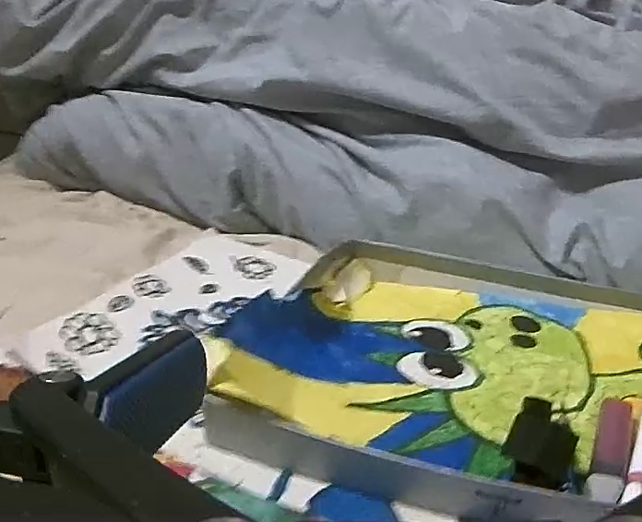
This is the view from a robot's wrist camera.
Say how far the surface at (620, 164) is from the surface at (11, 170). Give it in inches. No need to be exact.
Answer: 26 in.
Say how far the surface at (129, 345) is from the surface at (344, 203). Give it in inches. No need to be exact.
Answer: 9 in.
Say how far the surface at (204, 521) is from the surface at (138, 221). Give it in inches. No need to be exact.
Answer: 24 in.
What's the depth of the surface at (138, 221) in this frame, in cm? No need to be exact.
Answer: 66 cm.
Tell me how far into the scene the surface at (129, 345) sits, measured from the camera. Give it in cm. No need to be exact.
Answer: 47 cm.
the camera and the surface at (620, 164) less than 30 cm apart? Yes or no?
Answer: No.
